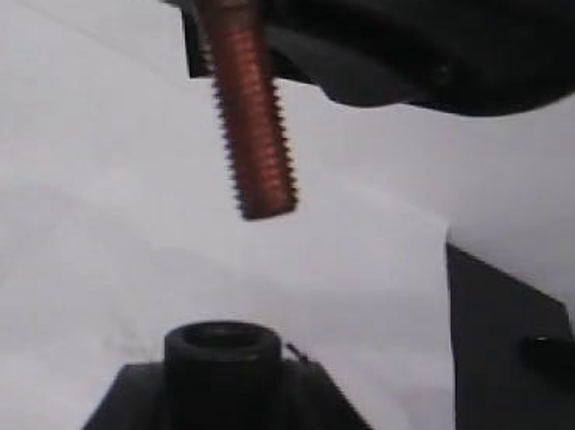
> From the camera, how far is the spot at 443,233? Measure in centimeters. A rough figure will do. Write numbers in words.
seventy-two centimetres
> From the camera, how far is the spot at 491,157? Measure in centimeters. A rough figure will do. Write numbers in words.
sixty-eight centimetres
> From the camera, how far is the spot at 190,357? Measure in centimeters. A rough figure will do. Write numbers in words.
ten centimetres
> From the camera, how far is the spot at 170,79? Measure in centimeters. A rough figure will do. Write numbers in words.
sixty-five centimetres
